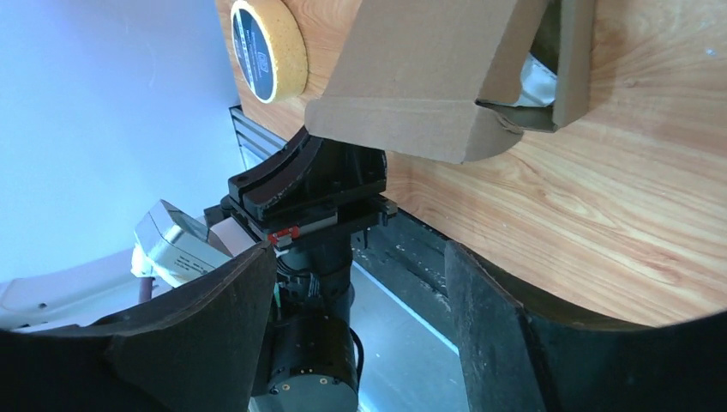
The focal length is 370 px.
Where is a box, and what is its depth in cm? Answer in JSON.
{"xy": [432, 57], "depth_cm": 16.9}
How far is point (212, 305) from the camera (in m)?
0.083
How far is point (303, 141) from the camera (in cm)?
24.2
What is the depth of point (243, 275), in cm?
10.4
